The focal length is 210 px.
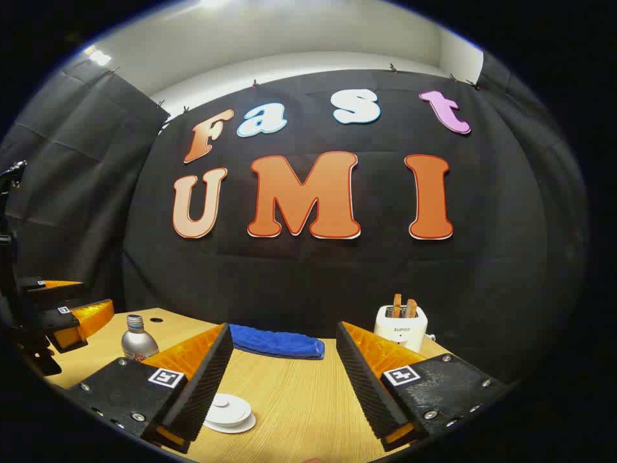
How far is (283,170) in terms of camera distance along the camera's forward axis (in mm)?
650

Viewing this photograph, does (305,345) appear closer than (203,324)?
Yes

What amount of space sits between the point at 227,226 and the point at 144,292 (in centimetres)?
56.8

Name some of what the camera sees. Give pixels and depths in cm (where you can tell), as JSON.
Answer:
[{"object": "toaster", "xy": [401, 326], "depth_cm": 34.8}, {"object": "blue cloth", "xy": [277, 342], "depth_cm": 51.5}, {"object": "teacup lid", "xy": [229, 409]}]

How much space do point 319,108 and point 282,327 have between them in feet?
3.047

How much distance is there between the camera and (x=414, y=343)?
0.324 meters

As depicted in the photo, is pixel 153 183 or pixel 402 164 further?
pixel 153 183

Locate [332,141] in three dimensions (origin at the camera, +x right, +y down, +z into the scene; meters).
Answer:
(0.089, -0.340, 0.628)

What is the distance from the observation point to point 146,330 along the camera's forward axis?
428 mm

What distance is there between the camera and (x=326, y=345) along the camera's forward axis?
0.552 m

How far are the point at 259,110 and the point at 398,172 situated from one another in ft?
2.195

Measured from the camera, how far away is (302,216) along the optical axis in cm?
61.7

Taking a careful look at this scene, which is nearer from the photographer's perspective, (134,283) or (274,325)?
(274,325)

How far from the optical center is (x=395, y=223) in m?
0.547

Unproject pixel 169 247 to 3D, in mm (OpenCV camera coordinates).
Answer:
(-565, 71, 697)

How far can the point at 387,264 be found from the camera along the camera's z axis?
1.802 ft

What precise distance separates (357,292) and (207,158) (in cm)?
82.6

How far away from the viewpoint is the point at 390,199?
0.554 metres
